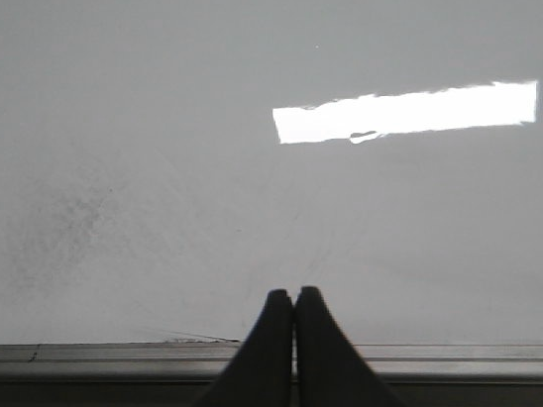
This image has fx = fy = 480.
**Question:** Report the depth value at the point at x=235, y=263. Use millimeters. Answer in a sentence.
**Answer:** The estimated depth of the point at x=235, y=263 from the camera is 310 millimeters.

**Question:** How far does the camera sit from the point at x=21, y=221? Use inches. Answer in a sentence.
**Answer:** Along the camera's viewing axis, the point at x=21, y=221 is 14.1 inches out.

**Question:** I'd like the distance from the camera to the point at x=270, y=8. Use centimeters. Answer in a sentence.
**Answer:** From the lens, the point at x=270, y=8 is about 35.7 centimeters away.

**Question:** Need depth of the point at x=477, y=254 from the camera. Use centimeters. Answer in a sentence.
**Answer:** Relative to the camera, the point at x=477, y=254 sits at a depth of 27.6 centimeters.

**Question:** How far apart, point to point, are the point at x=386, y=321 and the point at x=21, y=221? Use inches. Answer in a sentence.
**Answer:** distance from the point at x=386, y=321 to the point at x=21, y=221 is roughly 10.4 inches

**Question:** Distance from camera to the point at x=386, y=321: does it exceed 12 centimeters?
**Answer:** yes

